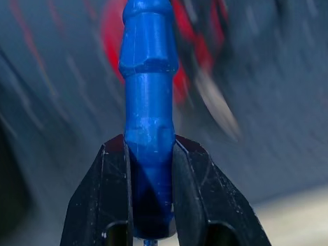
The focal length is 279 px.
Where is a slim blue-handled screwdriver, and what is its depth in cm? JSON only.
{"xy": [148, 94], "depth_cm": 9.5}
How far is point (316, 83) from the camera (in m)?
0.255
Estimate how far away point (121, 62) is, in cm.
10.4
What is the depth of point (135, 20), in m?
0.103
